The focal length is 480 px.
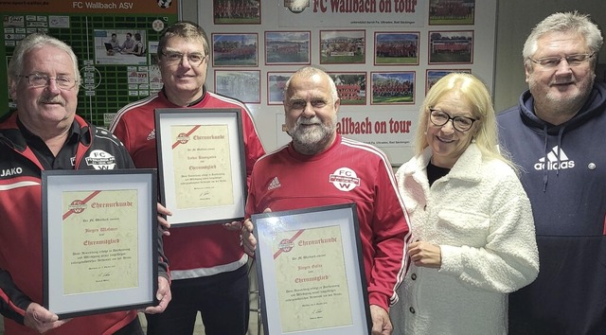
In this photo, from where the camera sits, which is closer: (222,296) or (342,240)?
(342,240)

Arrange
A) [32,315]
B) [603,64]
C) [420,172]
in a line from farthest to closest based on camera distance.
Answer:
[603,64] > [420,172] > [32,315]

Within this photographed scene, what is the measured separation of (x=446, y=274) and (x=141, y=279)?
1.06 metres

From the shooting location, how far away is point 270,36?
3.41m

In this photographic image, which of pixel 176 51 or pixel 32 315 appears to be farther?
pixel 176 51

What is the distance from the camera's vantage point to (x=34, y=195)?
1.56 metres

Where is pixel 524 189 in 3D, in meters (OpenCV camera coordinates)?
(0.83, 0.08, 1.80)

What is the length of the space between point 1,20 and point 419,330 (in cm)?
340

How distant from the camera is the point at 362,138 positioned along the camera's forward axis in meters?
3.58

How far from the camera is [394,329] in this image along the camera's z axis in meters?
1.91

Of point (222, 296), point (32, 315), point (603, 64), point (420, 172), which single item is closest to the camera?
point (32, 315)

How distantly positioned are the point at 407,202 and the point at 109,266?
1.09 meters

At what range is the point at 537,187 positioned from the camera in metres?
1.86

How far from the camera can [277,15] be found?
11.2 ft

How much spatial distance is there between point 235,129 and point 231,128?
0.7 inches

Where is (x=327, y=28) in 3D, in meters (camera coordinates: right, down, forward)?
(0.17, -0.99, 3.42)

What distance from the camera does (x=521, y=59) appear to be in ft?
11.6

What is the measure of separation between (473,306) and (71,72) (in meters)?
1.62

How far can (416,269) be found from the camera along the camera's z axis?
70.5 inches

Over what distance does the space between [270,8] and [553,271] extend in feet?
8.11

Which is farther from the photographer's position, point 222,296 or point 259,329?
point 259,329

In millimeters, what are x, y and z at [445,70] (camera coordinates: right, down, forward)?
(1043, -710, 3521)

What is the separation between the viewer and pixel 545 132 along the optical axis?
1911mm
